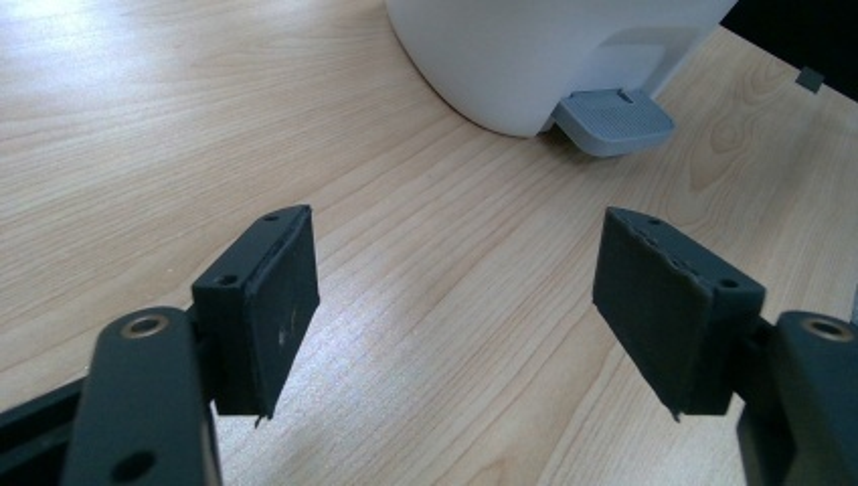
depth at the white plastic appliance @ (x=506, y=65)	0.22 m
